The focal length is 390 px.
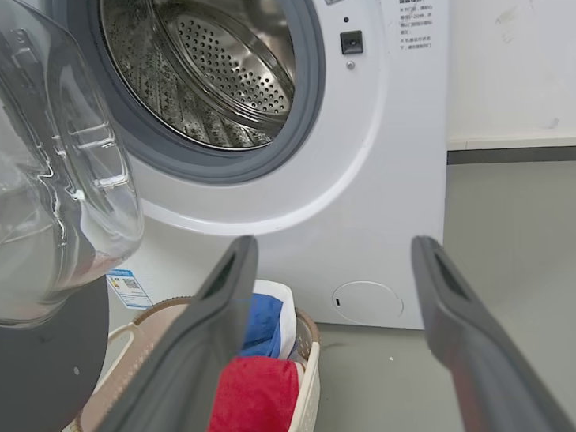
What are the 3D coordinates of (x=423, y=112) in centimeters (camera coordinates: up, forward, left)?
(10.9, 40.0, -14.1)

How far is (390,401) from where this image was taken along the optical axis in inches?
22.21

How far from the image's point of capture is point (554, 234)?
2.485 ft

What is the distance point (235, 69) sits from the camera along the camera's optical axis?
0.84 metres

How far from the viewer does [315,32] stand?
1.333ft

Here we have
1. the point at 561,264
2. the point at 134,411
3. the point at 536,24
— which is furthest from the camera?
the point at 536,24

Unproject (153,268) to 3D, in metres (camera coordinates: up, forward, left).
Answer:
(-0.090, 0.698, 0.231)

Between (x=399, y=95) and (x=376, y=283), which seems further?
(x=376, y=283)

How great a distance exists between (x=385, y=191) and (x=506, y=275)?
1.325 feet

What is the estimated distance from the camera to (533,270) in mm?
697

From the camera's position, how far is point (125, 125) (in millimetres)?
555

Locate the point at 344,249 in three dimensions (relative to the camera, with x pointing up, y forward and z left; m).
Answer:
(-0.048, 0.549, -0.080)

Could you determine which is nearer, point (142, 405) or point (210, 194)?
point (142, 405)

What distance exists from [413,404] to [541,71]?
2.600 feet

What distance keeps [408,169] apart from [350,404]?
0.37m

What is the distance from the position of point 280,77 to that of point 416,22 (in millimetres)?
503

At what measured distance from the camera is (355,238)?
1.744 feet

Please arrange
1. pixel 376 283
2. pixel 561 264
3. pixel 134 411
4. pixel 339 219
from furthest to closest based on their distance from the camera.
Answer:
pixel 561 264 > pixel 376 283 > pixel 339 219 > pixel 134 411

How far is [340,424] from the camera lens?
55.5 cm

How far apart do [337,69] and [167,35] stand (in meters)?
0.54

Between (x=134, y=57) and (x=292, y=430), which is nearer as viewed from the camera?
(x=292, y=430)

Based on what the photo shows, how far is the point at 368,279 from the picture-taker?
22.57 inches

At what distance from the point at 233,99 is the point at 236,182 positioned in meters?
0.38
